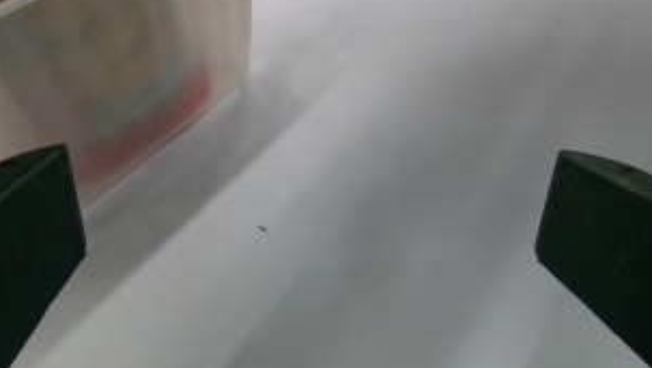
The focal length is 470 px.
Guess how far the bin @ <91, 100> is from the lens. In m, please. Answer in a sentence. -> Its depth is about 0.152 m.
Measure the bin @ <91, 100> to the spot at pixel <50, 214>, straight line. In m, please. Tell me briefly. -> Looks like 0.089 m.
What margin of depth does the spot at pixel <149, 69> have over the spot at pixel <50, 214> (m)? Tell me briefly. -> Roughly 0.091 m.
